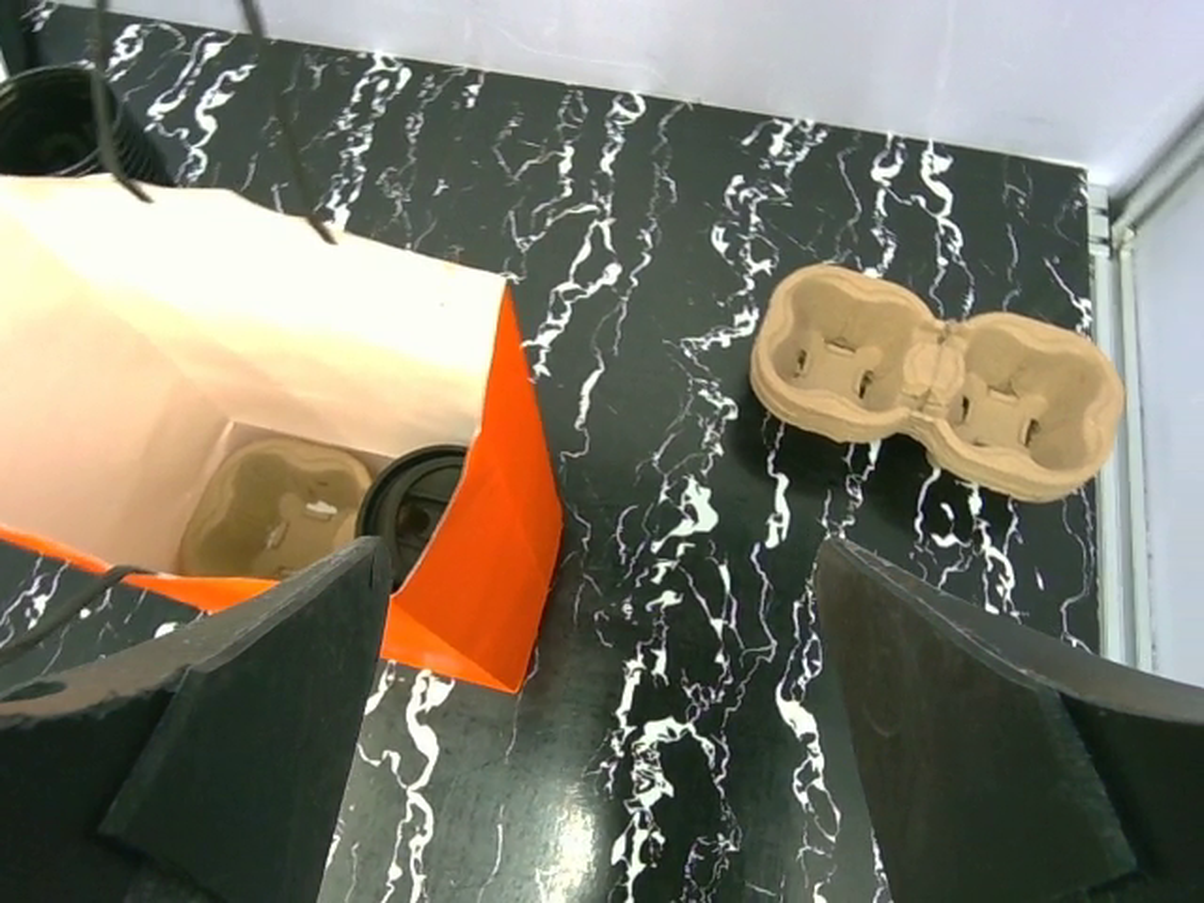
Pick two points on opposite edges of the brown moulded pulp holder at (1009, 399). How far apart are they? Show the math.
Physical size: about 21.4 cm
Edge pixels: (763, 325), (1114, 437)
Apparent size = sqrt((1114 - 763)^2 + (437 - 325)^2) = 368 px
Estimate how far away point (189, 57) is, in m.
0.65
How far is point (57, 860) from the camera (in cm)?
6.3
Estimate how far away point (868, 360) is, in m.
0.50
